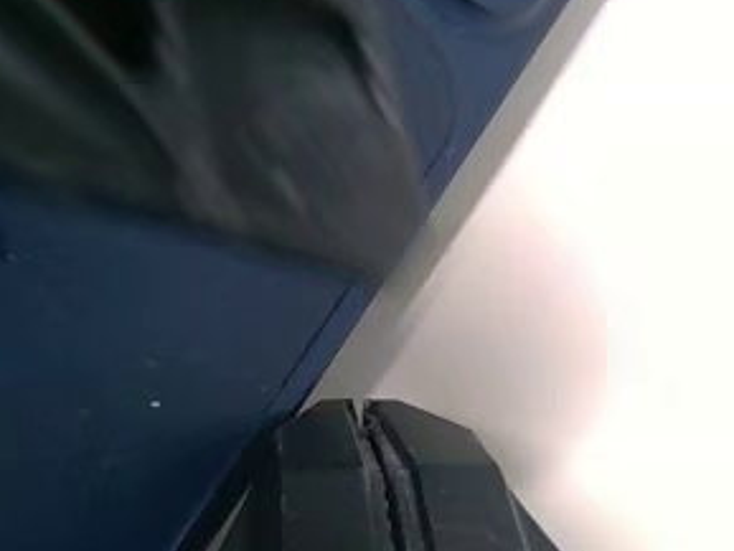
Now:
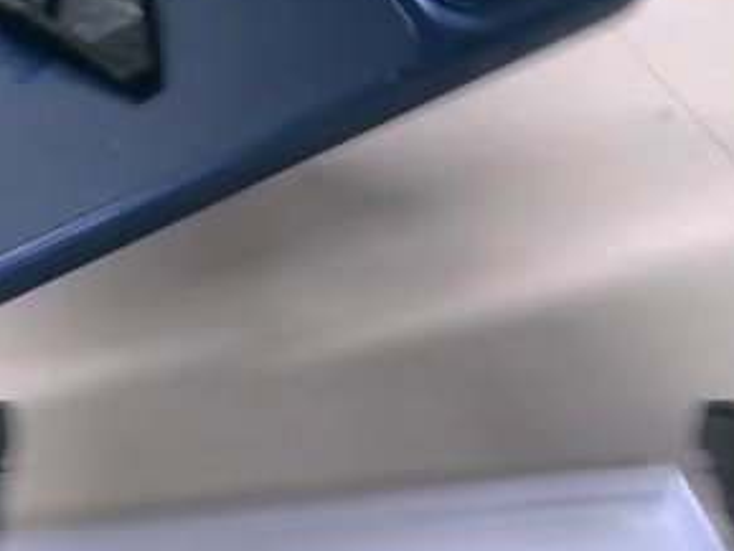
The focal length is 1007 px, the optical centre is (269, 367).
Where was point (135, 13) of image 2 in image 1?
moved
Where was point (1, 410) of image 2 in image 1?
on the gripper
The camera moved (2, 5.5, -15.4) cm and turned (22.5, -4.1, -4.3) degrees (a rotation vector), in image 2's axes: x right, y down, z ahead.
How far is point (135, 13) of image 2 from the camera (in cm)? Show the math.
Match in image 1: it moved, so can't triangulate
Depth by eye ≈ 13.9 cm
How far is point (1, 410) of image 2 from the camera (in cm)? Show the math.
Match in image 1: it moves with the camera, so can't triangulate
Depth by eye ≈ 9.9 cm
